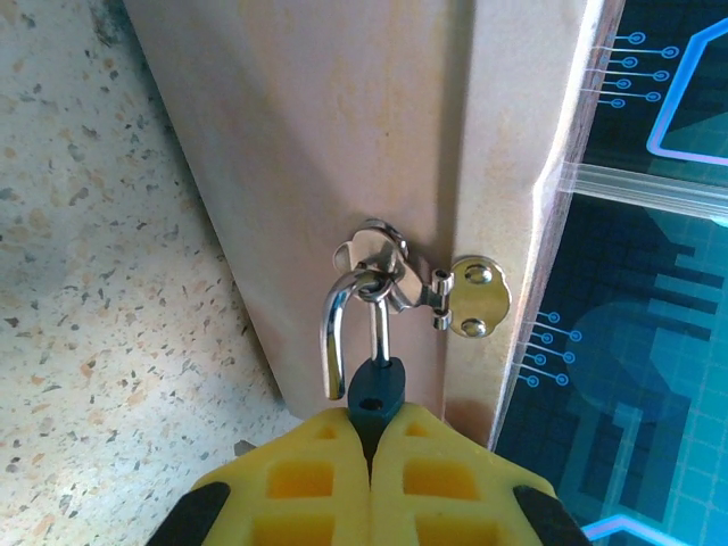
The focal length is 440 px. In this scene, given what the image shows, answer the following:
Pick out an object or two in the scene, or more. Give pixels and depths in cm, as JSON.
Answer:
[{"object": "tin", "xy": [341, 137], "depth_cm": 7.6}, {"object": "padlock", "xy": [377, 389], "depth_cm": 8.8}, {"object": "small brass hasp", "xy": [476, 296], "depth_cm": 8.3}, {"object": "thin polished shackle", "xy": [334, 330], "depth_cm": 9.0}]

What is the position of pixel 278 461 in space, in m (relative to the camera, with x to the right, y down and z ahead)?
(-0.013, 0.030, 0.069)

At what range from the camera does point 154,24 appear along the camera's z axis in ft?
0.275

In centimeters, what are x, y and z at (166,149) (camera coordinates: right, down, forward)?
(-5.0, -3.1, 11.2)

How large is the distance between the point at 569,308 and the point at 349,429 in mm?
731

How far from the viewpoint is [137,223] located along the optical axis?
4.36 inches

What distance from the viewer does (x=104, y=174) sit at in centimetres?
10.0

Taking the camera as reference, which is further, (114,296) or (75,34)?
(114,296)

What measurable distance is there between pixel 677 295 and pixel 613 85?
33.6 cm

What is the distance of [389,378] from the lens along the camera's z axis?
0.092 metres

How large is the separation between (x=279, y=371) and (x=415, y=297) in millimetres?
100

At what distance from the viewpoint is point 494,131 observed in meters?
0.061

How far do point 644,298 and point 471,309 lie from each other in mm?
743

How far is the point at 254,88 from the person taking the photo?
0.260 ft

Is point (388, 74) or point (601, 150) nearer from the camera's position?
point (388, 74)

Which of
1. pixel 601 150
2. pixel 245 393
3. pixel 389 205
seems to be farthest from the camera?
pixel 601 150

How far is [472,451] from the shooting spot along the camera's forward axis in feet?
0.235

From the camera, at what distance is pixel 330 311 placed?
9.0 cm
